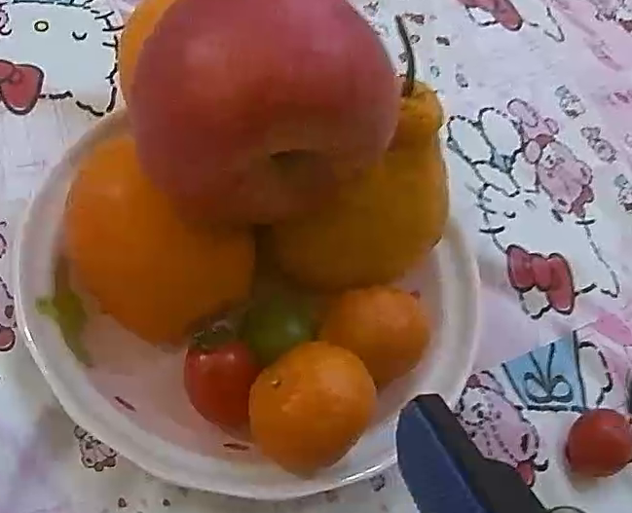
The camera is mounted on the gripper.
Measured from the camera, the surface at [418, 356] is 237 mm away.
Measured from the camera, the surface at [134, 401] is 217 mm away.
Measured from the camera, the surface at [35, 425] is 202 mm away.
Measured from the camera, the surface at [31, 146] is 265 mm away.
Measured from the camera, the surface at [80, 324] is 226 mm away.
